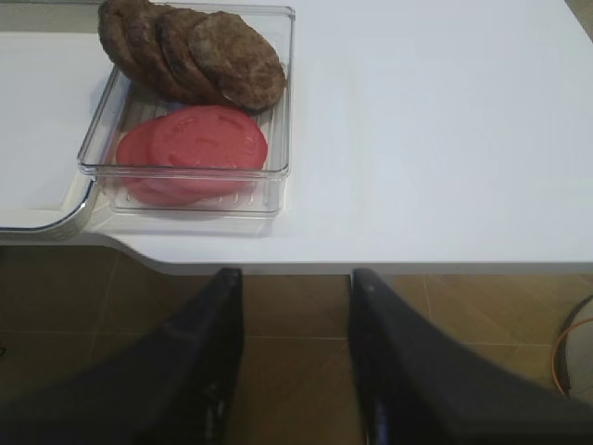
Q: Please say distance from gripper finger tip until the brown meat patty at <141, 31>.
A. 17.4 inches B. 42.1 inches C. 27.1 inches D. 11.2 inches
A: D
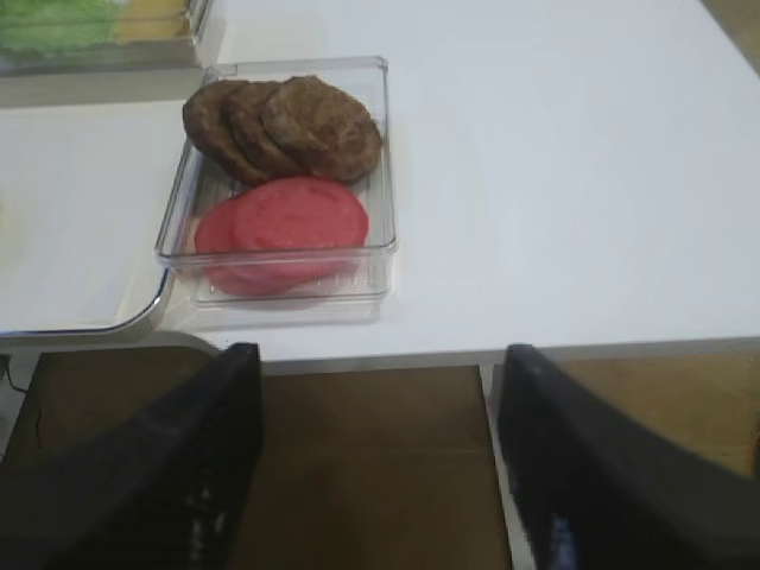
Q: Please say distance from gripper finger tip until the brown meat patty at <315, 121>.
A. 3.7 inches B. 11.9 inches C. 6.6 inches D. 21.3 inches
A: B
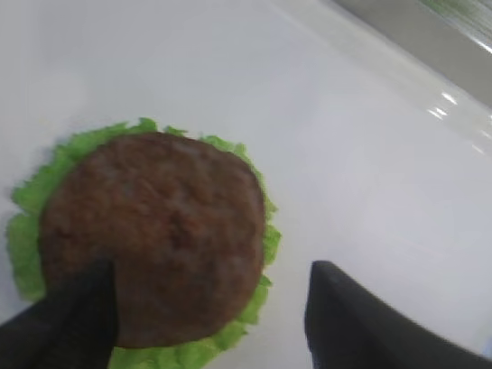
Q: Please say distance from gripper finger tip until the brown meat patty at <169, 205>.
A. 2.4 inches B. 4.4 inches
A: A
